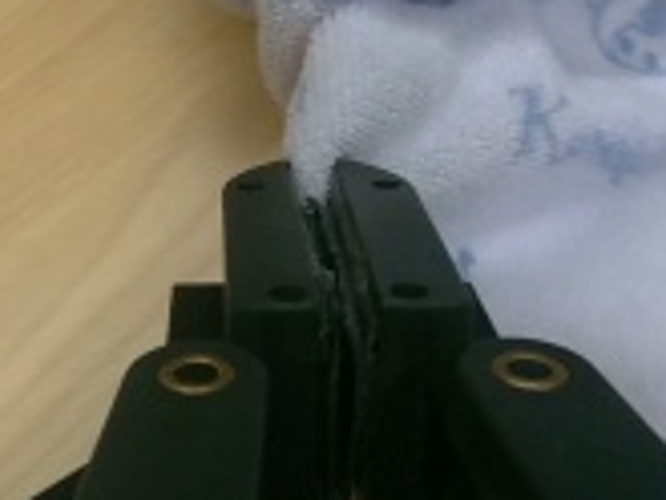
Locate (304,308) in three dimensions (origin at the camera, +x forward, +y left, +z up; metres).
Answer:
(0.084, 0.003, -0.006)

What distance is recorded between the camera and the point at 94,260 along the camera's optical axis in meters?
0.150

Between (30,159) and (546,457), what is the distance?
0.393ft

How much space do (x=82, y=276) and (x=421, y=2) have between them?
72 mm

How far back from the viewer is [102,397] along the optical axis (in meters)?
0.141

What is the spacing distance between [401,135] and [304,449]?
0.058m

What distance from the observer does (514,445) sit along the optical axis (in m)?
0.069

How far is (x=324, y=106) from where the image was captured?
12.4cm

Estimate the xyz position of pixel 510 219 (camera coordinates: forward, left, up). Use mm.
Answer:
(140, -27, 5)

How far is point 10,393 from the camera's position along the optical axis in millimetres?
141

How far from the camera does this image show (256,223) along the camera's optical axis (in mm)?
101

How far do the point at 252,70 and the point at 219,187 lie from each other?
0.025 metres

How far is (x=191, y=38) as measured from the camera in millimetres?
167

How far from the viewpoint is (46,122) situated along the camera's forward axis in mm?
160

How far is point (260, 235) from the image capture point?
0.098 meters

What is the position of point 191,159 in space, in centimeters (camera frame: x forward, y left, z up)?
(15.7, 2.6, 1.6)

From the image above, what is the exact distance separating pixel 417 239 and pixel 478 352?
19 mm

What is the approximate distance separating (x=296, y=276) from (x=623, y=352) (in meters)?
0.060
